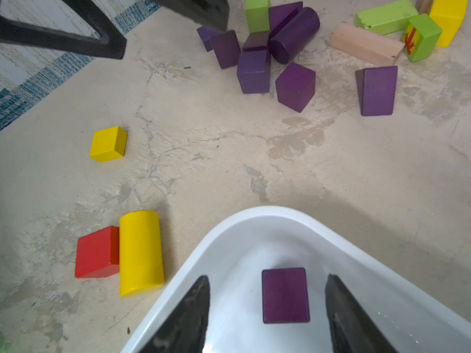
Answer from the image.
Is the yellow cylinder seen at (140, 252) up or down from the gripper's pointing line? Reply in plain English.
It's down in the gripper's frame.

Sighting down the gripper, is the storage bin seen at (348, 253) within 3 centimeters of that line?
No

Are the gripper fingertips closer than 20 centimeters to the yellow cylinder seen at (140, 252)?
Yes

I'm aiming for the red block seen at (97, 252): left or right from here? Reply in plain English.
Left, as far as I can tell.

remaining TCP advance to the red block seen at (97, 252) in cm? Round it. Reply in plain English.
6 centimeters more.

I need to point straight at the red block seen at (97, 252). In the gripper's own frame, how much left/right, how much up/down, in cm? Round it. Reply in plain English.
The gripper should go 14 centimeters to the left and 4 centimeters down.

